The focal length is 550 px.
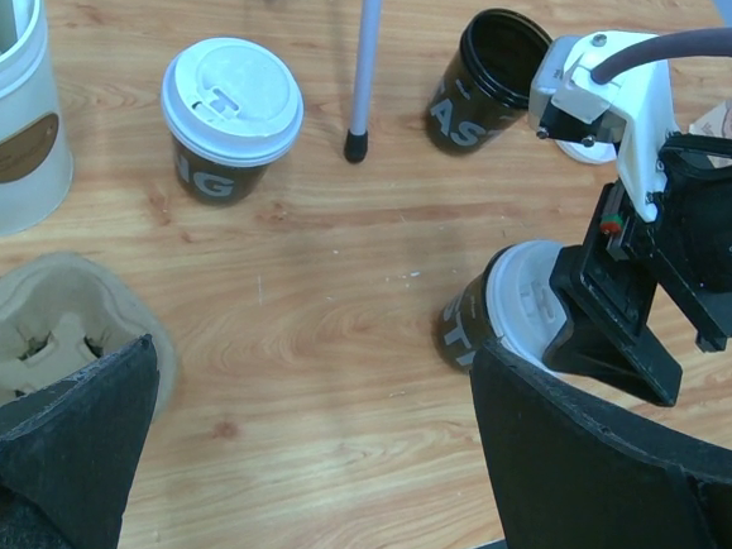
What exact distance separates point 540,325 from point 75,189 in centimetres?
33.1

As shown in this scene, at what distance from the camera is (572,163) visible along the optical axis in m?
0.580

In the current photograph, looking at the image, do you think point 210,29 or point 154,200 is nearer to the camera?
point 154,200

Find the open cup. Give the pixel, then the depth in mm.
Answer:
(482,85), 428 mm

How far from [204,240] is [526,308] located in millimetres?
230

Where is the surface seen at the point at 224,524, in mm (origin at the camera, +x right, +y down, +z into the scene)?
(-90, 160, 338)

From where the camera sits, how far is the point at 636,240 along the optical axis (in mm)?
252

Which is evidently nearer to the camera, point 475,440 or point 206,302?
point 206,302

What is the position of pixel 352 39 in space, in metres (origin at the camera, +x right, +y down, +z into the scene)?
(-0.014, -0.225, 0.529)

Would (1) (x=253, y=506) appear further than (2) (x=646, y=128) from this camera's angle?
Yes

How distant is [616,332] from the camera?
10.26 inches

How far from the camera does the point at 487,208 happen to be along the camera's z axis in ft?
1.692

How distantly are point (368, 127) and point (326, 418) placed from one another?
0.261 metres

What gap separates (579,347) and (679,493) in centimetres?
24.2

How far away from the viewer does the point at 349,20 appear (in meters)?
0.536

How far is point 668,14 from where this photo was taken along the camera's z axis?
75.6cm

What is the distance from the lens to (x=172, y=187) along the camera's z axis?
0.405 m

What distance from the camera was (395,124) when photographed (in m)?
0.510
